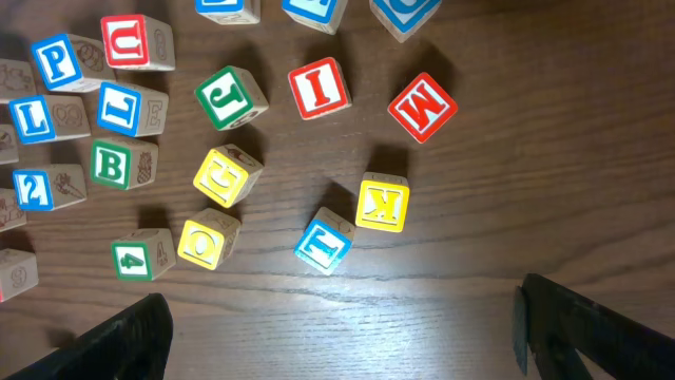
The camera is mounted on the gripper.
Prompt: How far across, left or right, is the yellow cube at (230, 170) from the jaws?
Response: 2.7in left

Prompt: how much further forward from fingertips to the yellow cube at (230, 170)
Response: roughly 5.3in

